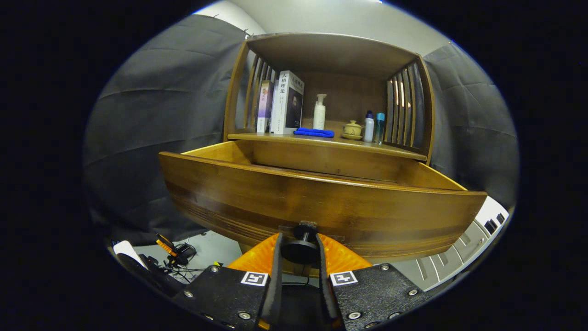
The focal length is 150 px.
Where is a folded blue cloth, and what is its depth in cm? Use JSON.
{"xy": [314, 133], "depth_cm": 47.9}
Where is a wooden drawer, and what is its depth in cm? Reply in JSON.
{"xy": [321, 202], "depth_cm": 12.6}
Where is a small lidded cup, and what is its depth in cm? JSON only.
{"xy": [353, 129], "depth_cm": 48.1}
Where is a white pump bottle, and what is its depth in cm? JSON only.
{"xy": [319, 112], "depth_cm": 50.3}
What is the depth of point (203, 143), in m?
0.79
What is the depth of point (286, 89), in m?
0.40
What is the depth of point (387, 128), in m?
0.53
